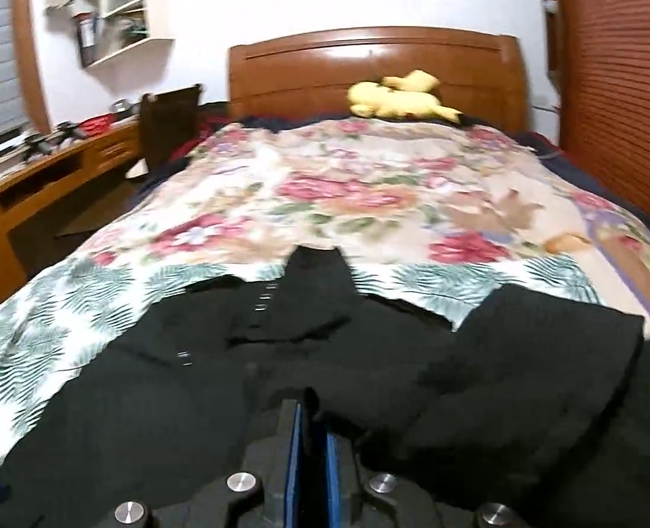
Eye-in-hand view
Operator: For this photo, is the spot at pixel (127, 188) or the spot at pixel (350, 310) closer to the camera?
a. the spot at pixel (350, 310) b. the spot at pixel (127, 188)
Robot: a
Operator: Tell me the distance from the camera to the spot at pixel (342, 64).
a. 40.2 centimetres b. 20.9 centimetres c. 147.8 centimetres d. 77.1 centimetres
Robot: c
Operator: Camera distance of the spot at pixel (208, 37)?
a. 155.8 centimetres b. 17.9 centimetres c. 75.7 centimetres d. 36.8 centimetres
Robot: a
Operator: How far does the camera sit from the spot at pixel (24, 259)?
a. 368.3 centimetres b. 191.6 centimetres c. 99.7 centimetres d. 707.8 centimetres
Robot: c
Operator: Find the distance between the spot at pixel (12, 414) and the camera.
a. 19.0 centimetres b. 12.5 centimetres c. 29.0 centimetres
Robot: c
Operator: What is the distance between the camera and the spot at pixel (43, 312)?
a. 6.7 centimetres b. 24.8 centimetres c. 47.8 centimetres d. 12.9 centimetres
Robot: c
